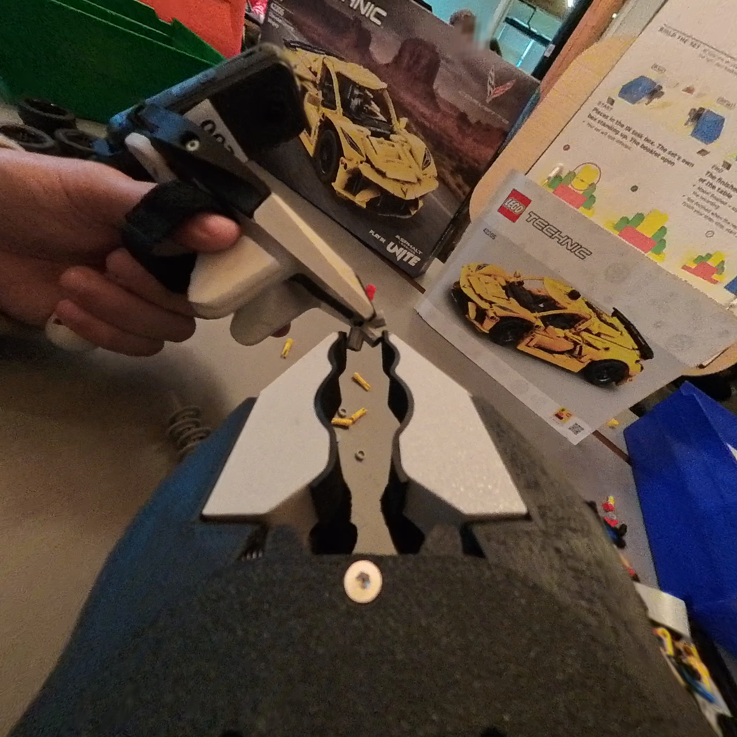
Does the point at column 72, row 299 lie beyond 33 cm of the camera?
Nope
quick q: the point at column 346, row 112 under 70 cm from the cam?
Yep
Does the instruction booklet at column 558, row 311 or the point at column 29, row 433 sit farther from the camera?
instruction booklet at column 558, row 311
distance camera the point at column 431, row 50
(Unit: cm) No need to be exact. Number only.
37
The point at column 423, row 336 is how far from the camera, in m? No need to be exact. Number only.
0.40
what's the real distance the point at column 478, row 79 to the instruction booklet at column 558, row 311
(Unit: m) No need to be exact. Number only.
0.29
